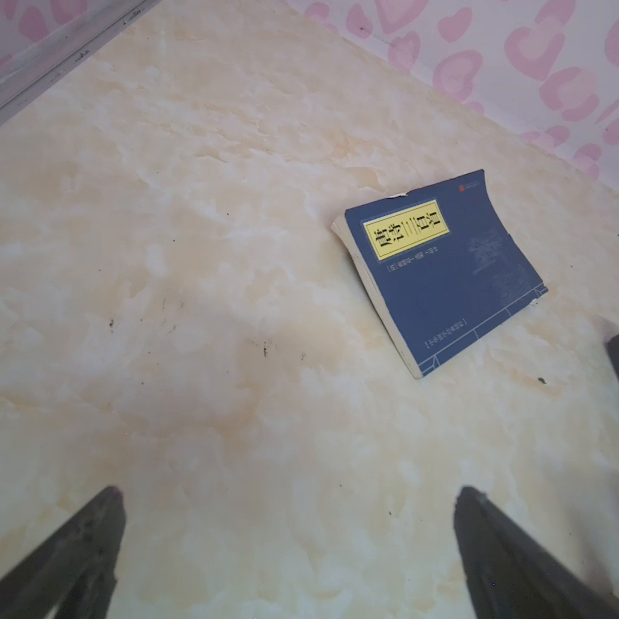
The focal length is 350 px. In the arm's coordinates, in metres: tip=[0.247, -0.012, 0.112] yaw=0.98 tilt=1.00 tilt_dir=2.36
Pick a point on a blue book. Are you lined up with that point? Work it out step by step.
Blue book: at (449, 276)
Spot straight below the gripper: (223, 513)
Offset right in the image ~ 0.171 m
Offset up in the image ~ 0.162 m
Image right, in the arm's axes = (cos(yaw), sin(yaw)) = (cos(0.98), sin(0.98)) = (0.557, 0.830)
Image up, in the arm's axes = (-sin(yaw), cos(yaw)) = (-0.830, 0.557)
Move = offset right * image right + offset up * image up = 0.171 * (0.557, 0.830) + 0.162 * (-0.830, 0.557) = (-0.039, 0.232) m
Goal = tip + move = (0.247, -0.012) + (-0.039, 0.232) = (0.208, 0.220) m
Length of the move = sqrt((-0.039)**2 + 0.232**2) = 0.235 m
Lined up (within 0.02 m)? 0.235 >= 0.02, so no
